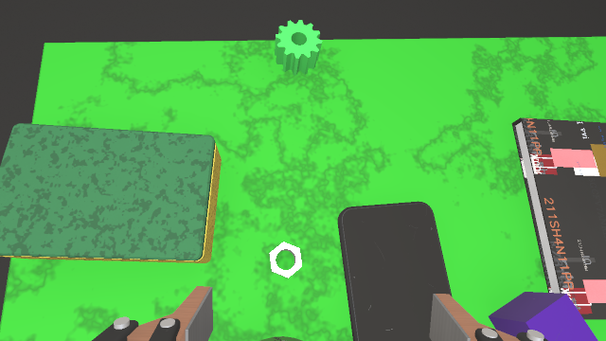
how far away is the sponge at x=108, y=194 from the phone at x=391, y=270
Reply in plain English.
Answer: Going straight from the phone at x=391, y=270 to the sponge at x=108, y=194 covers 17.6 centimeters.
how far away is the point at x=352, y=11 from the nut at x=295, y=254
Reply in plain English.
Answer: Going straight from the nut at x=295, y=254 to the point at x=352, y=11 covers 129.2 centimeters.
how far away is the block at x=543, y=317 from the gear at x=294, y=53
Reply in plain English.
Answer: Going straight from the gear at x=294, y=53 to the block at x=543, y=317 covers 23.0 centimeters.
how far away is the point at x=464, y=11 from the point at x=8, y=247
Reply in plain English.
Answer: Going straight from the point at x=8, y=247 to the point at x=464, y=11 covers 160.1 centimeters.
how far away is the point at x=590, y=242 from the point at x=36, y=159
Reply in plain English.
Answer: Going straight from the point at x=36, y=159 to the point at x=590, y=242 covers 35.9 centimeters.
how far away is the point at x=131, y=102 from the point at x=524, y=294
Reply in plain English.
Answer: Going straight from the point at x=524, y=294 to the point at x=131, y=102 covers 30.6 centimeters.
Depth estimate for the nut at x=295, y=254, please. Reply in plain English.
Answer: In camera coordinates, the nut at x=295, y=254 has a depth of 20.9 centimeters.
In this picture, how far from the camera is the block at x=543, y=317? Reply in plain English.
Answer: By my estimate, the block at x=543, y=317 is 19.1 centimeters from the camera.
